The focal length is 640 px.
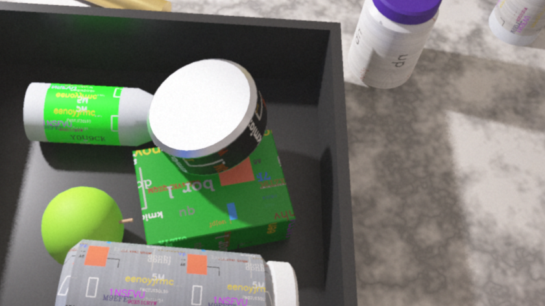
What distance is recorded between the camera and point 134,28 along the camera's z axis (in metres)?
0.521

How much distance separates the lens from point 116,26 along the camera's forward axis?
20.42 inches

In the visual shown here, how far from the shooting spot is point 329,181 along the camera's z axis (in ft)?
1.614

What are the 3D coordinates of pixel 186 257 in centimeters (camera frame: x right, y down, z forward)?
(-4.9, 6.0, 36.6)

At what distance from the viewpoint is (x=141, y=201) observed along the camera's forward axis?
1.531 ft

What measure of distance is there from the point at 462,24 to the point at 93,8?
0.356 metres

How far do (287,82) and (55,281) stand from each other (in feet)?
0.852

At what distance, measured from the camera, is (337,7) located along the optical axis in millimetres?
635

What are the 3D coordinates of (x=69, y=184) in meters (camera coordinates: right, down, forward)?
(-0.164, 0.025, 0.513)

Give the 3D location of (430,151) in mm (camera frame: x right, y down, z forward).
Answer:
(138, -1, 563)

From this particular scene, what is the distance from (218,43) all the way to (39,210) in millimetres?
198

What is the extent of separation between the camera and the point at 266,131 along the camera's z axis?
1.660 ft

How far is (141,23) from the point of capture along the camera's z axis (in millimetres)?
515

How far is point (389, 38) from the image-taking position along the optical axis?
525 millimetres

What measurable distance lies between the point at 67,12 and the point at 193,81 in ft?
0.411

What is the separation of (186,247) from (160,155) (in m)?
0.073

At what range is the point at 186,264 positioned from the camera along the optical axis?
1.179 ft

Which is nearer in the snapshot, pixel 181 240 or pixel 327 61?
pixel 181 240

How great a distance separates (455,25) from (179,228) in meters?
0.355
